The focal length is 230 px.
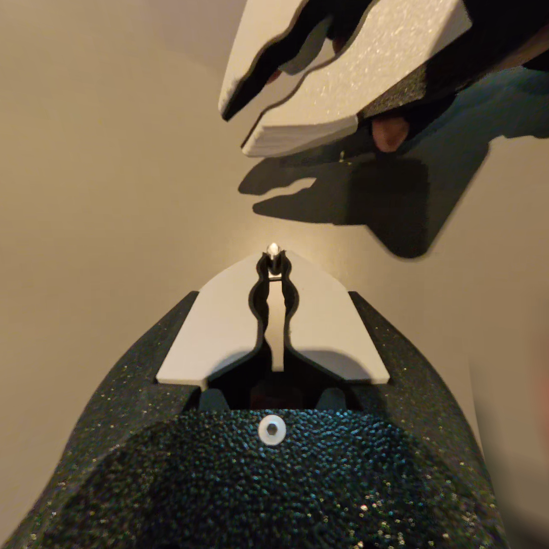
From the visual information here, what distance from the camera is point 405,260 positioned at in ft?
0.478

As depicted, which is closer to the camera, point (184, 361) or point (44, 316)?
point (184, 361)

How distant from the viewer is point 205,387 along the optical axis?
0.062m

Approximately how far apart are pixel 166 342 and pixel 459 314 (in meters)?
0.157

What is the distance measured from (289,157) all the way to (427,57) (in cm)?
9.8

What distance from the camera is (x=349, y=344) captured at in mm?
75

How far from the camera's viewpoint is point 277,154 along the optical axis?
0.114 metres

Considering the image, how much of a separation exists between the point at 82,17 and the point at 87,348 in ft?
0.975

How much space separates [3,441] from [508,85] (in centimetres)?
40.8

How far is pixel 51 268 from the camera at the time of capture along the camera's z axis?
0.156 meters

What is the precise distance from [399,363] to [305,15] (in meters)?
0.131

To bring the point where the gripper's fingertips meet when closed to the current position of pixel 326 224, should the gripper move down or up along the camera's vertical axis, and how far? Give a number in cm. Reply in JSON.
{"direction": "up", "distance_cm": 2.4}

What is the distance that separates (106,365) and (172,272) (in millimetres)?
68

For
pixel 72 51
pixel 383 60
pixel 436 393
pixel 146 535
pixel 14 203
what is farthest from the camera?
pixel 72 51

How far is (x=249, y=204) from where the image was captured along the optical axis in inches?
6.31

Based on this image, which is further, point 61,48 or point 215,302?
point 61,48

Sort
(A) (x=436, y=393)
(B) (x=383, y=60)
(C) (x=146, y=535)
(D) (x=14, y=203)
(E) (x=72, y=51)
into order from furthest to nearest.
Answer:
(E) (x=72, y=51) → (D) (x=14, y=203) → (B) (x=383, y=60) → (A) (x=436, y=393) → (C) (x=146, y=535)

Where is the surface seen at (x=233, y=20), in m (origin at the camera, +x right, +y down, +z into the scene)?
(-0.036, -0.223, 0.202)

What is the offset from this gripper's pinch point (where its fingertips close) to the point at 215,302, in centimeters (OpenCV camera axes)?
(-2.3, 2.1, -5.4)

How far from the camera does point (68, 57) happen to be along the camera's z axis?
0.201 metres

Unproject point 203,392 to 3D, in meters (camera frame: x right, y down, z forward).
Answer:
(-0.019, 0.032, 0.062)

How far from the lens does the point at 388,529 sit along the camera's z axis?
38mm

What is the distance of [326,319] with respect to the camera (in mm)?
83

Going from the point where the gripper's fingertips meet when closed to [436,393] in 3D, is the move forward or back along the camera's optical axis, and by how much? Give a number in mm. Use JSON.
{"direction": "back", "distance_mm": 83}

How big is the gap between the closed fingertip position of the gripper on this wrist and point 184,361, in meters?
0.088

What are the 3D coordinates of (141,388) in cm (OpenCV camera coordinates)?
(-3.5, 3.0, 6.1)

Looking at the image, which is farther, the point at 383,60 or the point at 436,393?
the point at 383,60
